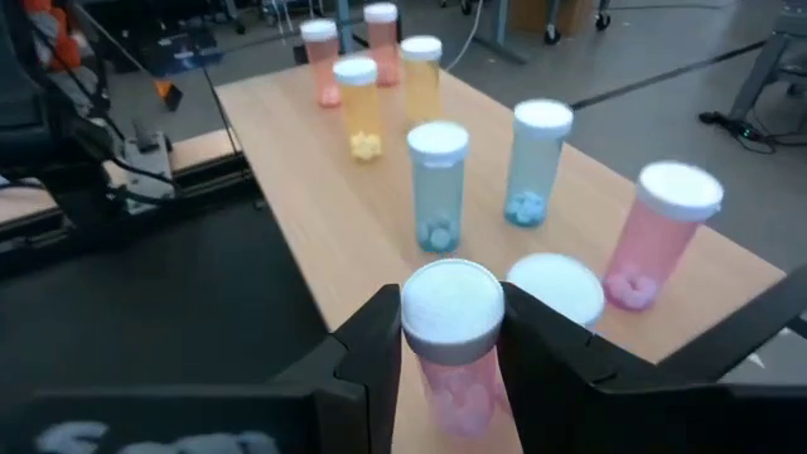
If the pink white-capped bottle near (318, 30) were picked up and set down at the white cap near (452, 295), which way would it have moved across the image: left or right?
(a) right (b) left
a

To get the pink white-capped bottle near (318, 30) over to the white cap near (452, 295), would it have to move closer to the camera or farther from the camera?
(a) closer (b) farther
a

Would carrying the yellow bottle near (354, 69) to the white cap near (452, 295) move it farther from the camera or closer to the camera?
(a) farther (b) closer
b

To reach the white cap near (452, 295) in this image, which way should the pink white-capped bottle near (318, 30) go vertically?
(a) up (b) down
b

